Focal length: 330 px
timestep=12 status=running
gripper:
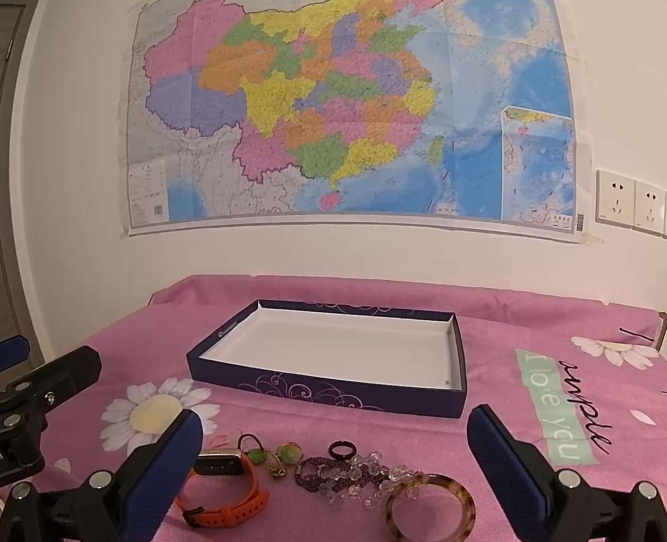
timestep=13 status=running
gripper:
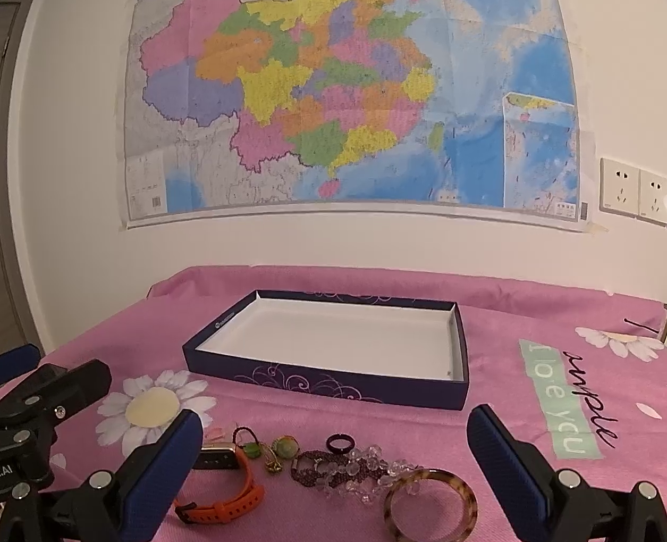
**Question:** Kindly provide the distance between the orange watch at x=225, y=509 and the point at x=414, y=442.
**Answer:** Roughly 15.3 centimeters in a straight line.

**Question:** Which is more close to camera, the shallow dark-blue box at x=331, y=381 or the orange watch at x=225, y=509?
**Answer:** The orange watch is nearer the lens.

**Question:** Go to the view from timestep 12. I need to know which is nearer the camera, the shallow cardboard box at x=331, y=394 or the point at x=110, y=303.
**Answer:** Looks like the shallow cardboard box at x=331, y=394.

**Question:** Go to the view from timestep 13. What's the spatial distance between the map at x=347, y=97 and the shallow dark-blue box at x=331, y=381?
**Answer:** Around 42.6 centimeters.

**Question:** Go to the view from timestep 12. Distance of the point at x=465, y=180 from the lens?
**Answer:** It's roughly 47.0 centimeters from the lens.

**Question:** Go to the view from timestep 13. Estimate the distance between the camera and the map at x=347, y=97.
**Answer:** I'd say 47.1 centimeters.

